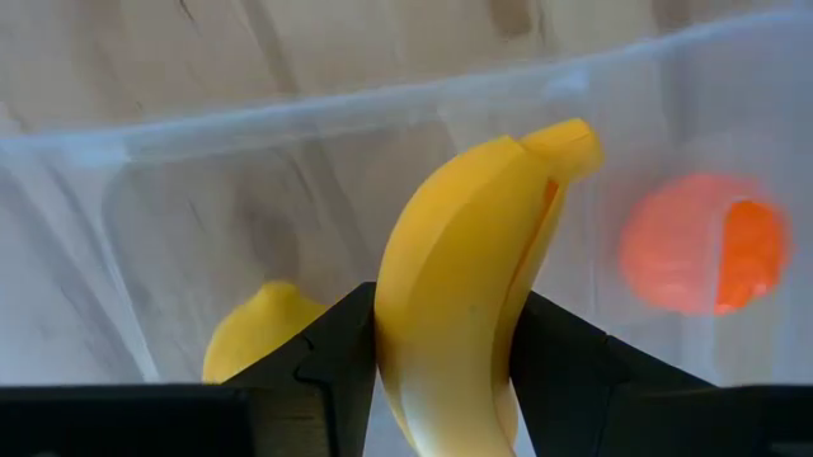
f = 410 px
If this image were displayed mirrored, would the lemon near (261, 333) show up on the left or right half?
right
Would the lemon near (261, 333) need a longer hook than the banana near (470, 279) to pull it in to the camera?
yes
